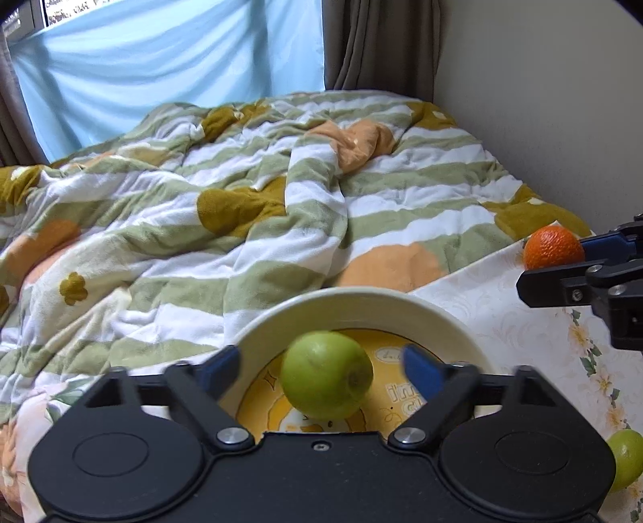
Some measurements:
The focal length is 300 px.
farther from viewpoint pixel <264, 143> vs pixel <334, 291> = Pixel <264, 143>
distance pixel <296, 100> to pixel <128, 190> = 24 in
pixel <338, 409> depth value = 6 in
